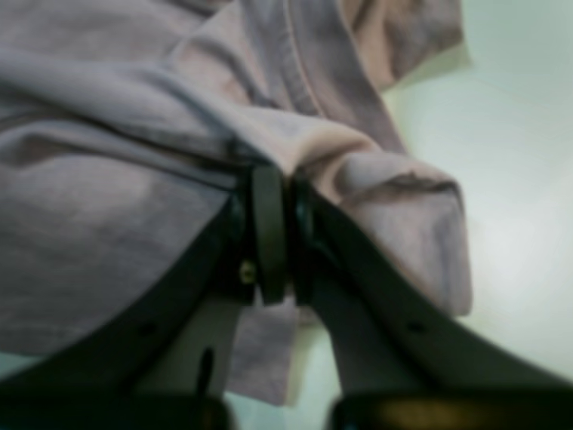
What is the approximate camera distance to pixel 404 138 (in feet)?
0.46

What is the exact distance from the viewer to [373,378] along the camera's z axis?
65 millimetres

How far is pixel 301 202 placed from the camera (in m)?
0.10

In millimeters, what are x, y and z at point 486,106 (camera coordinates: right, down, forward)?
(86, -47, 141)

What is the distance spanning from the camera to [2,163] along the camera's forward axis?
0.441 ft

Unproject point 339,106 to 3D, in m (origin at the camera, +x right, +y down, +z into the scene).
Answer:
(0.021, -0.044, 0.132)

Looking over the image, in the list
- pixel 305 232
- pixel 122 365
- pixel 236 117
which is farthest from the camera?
pixel 236 117

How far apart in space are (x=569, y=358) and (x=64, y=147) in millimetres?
234

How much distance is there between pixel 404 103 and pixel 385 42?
0.083 feet

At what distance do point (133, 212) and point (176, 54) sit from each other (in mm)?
67

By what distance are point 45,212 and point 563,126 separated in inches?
8.78

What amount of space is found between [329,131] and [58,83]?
11.0 cm

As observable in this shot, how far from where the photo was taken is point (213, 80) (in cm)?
13.3

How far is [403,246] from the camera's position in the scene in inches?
4.92

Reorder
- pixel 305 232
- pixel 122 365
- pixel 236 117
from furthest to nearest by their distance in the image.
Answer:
pixel 236 117, pixel 305 232, pixel 122 365

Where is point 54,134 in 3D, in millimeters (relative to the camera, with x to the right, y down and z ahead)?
(-95, -33, 133)

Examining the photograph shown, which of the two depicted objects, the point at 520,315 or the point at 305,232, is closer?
the point at 305,232

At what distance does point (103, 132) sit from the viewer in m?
0.13

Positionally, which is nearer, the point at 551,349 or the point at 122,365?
the point at 122,365

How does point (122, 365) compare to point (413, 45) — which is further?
point (413, 45)

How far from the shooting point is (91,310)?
0.454 feet

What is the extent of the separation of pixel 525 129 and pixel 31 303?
0.23 meters

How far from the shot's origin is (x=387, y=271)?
72 mm
